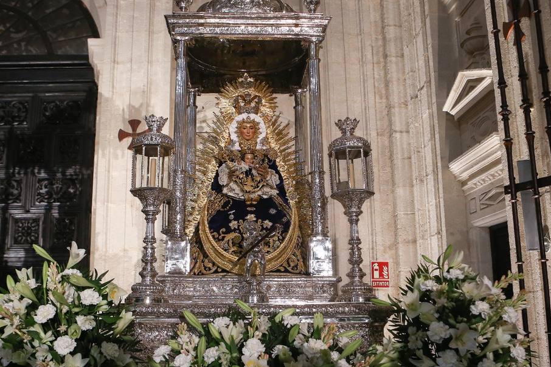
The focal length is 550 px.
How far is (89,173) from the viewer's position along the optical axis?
5.66 metres

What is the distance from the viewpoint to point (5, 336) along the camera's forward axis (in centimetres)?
190

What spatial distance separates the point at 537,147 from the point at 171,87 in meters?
3.10

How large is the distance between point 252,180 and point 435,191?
1670 mm

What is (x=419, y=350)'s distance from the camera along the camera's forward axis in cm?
209

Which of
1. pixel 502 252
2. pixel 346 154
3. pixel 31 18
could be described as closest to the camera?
pixel 346 154

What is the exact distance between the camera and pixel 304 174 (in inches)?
148

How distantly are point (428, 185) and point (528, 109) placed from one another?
5.13ft

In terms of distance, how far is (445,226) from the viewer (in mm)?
4312

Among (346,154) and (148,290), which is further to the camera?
(346,154)

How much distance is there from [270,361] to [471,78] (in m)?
2.98

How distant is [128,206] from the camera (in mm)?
4636

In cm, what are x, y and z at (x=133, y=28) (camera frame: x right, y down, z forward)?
(-132, -143, 508)

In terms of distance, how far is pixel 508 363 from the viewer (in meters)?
2.07

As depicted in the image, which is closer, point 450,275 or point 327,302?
point 450,275

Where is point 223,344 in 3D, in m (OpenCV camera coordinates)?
(-0.19, 0.59, 1.97)

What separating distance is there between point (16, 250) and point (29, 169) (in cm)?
86

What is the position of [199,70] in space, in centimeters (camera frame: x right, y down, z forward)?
(-56, -82, 401)

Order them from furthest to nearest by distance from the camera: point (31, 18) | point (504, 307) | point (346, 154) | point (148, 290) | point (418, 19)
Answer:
point (31, 18)
point (418, 19)
point (346, 154)
point (148, 290)
point (504, 307)

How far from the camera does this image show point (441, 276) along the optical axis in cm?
230

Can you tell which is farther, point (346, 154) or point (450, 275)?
point (346, 154)

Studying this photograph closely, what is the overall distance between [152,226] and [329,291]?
3.51 feet

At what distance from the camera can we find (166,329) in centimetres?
255
